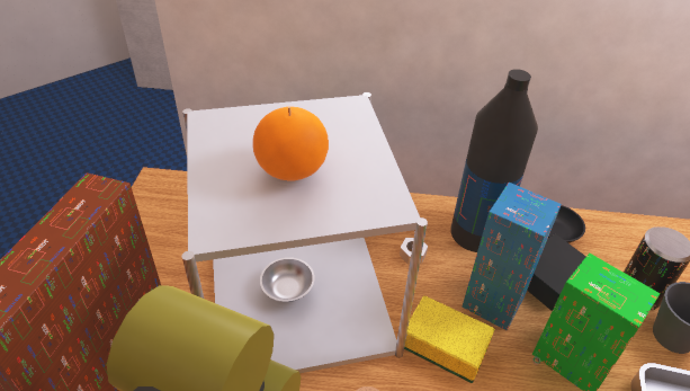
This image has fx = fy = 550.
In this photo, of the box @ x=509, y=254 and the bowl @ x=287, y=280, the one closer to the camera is the box.
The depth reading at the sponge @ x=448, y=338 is 29 inches.
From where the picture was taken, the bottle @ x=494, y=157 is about 30 inches away.
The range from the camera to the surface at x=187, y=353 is 17 inches.
